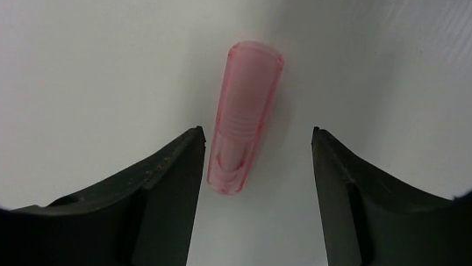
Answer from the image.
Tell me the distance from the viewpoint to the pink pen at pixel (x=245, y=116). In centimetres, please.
I'd estimate 17.3cm.
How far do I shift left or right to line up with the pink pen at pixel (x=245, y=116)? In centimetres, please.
I'd say 0.7cm left.
